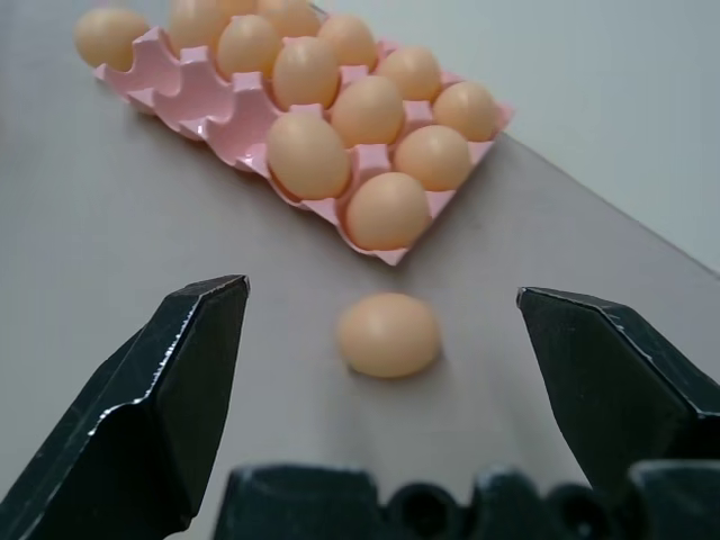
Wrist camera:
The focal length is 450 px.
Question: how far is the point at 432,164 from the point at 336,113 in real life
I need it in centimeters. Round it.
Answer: ~6 centimeters.

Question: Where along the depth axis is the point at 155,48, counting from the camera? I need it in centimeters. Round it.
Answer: ~29 centimeters.

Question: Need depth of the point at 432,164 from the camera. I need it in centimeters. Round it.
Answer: ~24 centimeters.

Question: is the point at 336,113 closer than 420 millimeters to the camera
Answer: Yep.

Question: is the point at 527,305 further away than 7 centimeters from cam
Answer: Yep.

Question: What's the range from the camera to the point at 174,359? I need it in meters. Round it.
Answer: ~0.06 meters.

